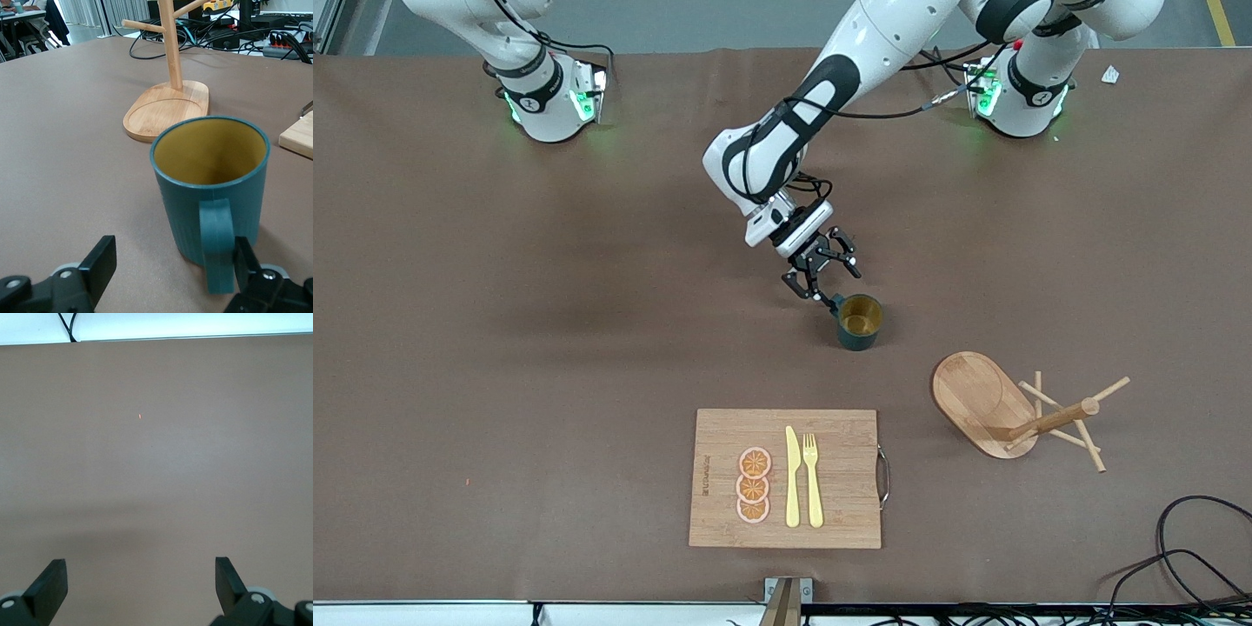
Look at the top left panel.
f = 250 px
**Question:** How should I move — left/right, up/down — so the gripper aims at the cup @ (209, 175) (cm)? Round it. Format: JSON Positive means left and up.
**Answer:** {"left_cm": -3, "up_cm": 4}

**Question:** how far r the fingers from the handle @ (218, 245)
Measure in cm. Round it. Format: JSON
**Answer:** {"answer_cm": 4}

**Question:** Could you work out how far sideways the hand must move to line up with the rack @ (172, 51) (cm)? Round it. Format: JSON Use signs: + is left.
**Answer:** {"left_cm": 2}

